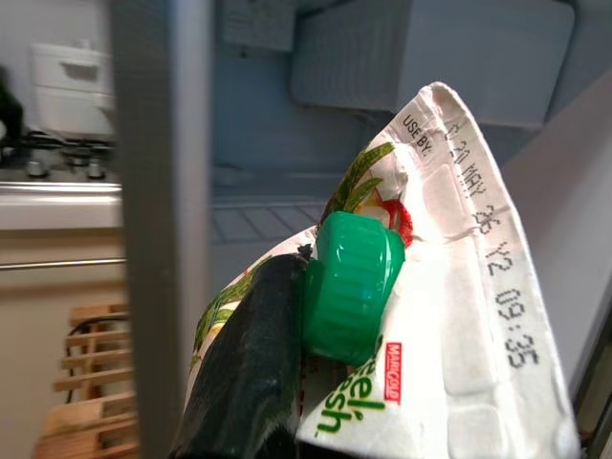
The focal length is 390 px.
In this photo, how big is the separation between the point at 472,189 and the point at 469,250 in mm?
13

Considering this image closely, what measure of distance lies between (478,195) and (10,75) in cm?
111.0

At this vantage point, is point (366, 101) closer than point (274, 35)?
Yes

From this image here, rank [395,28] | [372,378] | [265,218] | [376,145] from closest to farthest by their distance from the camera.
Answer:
1. [372,378]
2. [376,145]
3. [395,28]
4. [265,218]

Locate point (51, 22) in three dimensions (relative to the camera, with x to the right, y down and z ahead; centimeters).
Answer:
(-57.3, -46.0, 85.8)

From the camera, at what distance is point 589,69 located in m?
0.32

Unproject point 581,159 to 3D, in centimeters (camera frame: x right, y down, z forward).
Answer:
(23.1, -6.0, 32.8)

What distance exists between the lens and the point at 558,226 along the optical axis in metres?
0.35

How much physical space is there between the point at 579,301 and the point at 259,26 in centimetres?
39.7

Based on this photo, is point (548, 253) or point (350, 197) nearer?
point (350, 197)

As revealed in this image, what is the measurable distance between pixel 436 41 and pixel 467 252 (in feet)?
0.82

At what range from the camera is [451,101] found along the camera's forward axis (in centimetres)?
8.3

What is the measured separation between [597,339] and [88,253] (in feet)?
1.78

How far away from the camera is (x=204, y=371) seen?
6.2 cm

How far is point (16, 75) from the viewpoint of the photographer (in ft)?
2.85

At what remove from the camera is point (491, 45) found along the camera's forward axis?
0.975 ft

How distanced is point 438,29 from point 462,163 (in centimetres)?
23.6

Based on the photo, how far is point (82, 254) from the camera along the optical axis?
47.6cm

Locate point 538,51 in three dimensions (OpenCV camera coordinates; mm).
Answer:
(192, -149, 323)

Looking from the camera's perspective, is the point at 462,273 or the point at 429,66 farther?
the point at 429,66

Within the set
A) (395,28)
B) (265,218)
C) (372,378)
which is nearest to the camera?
(372,378)

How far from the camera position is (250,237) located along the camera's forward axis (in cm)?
31.4

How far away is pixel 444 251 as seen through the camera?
0.07 metres
